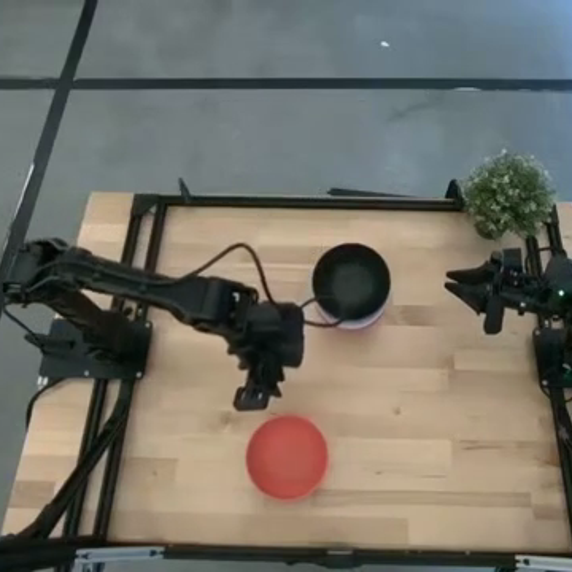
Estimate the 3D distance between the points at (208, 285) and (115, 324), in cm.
29.8
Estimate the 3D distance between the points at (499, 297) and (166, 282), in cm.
52.9
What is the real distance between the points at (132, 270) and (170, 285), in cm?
5.3
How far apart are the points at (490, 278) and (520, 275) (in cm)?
9.9
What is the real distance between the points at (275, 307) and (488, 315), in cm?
35.8
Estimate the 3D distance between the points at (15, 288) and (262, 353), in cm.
35.4
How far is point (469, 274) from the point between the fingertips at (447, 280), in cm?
4.4
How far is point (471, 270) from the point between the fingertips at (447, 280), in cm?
4.9
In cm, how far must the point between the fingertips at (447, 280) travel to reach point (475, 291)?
6.5
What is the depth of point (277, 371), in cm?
90.3
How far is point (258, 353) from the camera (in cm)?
80.6
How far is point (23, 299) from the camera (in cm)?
68.4
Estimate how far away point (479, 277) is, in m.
0.936
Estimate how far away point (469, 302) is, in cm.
90.3
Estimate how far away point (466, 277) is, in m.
0.939
